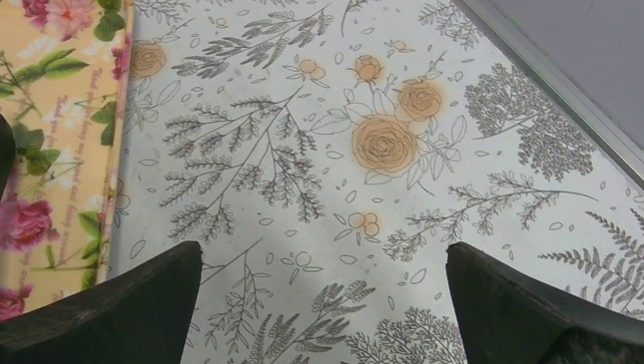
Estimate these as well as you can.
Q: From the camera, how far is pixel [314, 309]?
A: around 21.9 cm
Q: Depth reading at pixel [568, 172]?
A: around 25.9 cm
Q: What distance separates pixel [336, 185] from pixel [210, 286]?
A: around 8.8 cm
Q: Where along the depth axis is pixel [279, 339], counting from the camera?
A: around 21.2 cm
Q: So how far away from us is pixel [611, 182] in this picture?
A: around 25.8 cm
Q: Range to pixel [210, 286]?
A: around 22.1 cm
